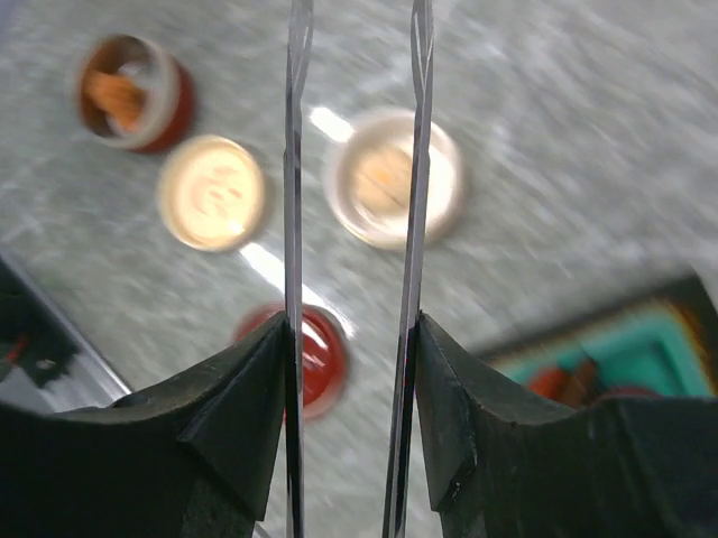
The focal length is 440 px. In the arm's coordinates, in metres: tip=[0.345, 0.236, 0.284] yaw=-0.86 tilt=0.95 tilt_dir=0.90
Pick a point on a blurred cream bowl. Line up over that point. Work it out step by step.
Blurred cream bowl: at (393, 178)
Where the gripper would land: (439, 302)
Offset right in the image ≈ -0.034 m
Offset up in the image ≈ 0.107 m
Image right, in the arm's axes = (cos(yaw), sin(yaw)) = (cos(-0.86), sin(-0.86)) = (0.652, -0.758)
Image up, in the arm's axes = (-sin(yaw), cos(yaw)) = (0.758, 0.652)
Move = offset right · image right + offset up · image up = -0.034 · (0.652, -0.758) + 0.107 · (0.758, 0.652) = (0.059, 0.096) m
Target = tip + move = (0.345, 0.236) + (0.059, 0.096) = (0.404, 0.332) m
Length of the move = √(0.059² + 0.096²) = 0.113 m
Lined up before the move (within 0.02 m)? 0.113 ≥ 0.02, so no
